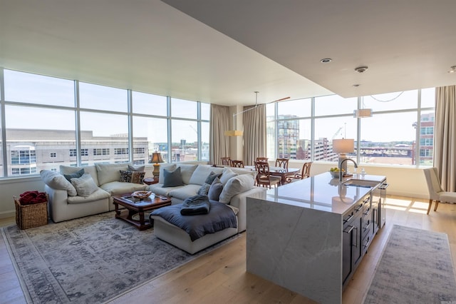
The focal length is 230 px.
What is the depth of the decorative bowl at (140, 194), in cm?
418.8
